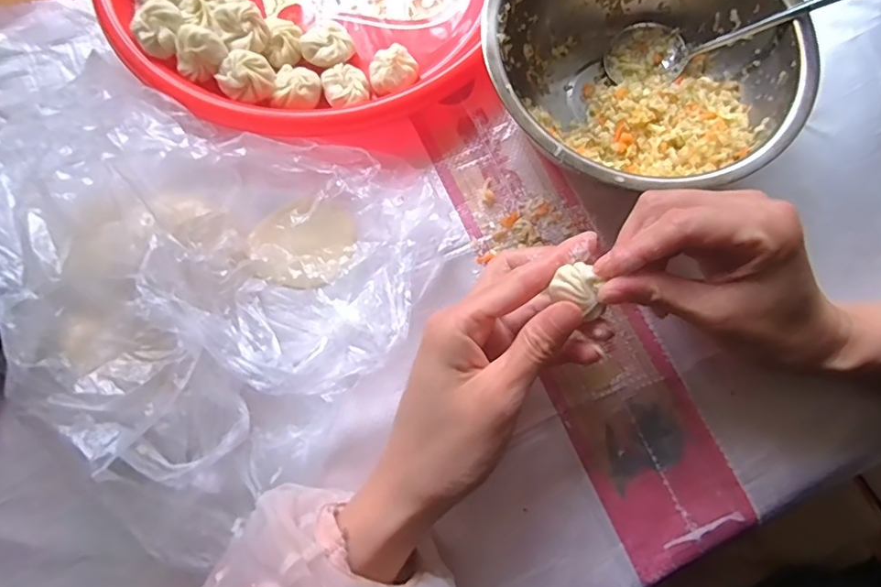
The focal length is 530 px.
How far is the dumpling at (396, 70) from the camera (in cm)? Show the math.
Edges: (369, 82), (415, 60)
Physical size ≈ 3.4 cm
Size in the image = √((415 - 369)² + (82 - 60)²) = 51 px
Depth = focal length · physical size / size in the image = 530 · 3.4 / 51 = 35.3 cm
